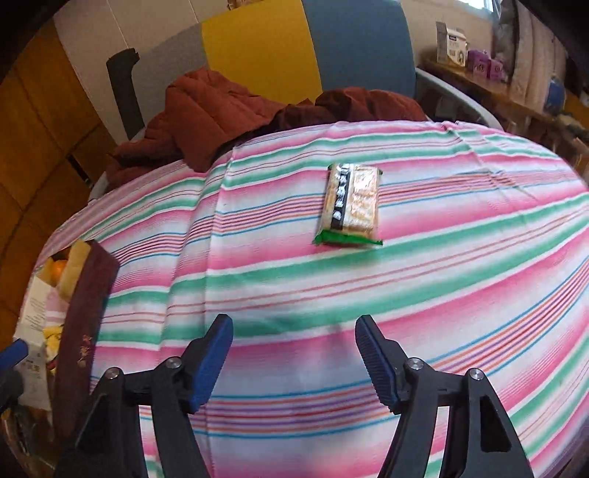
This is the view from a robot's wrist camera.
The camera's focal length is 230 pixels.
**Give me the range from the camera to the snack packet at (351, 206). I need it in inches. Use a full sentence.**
The snack packet at (351, 206) sits 7.5in from the camera.

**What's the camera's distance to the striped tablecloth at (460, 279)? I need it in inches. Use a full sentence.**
In camera coordinates, the striped tablecloth at (460, 279) has a depth of 5.8in.

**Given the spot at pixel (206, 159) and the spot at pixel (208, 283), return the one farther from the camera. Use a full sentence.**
For the spot at pixel (206, 159) versus the spot at pixel (208, 283), the deeper object is the spot at pixel (206, 159).

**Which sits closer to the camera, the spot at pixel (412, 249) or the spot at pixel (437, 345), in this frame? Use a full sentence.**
The nearer to the camera, of the spot at pixel (412, 249) and the spot at pixel (437, 345), is the spot at pixel (437, 345).

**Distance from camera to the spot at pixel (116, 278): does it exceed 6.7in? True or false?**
true

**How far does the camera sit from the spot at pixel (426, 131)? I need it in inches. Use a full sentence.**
The estimated depth of the spot at pixel (426, 131) from the camera is 10.4in.

